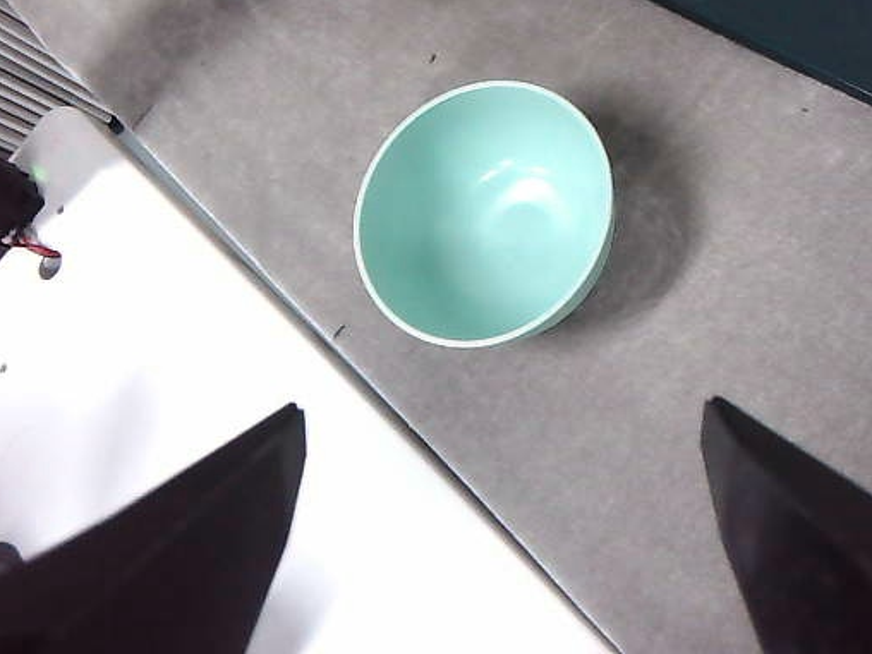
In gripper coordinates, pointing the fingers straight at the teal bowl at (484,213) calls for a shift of 0.9 centimeters left and 5.5 centimeters down.
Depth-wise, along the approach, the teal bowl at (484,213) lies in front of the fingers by 25.8 centimeters.
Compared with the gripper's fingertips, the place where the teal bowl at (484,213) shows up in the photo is higher.
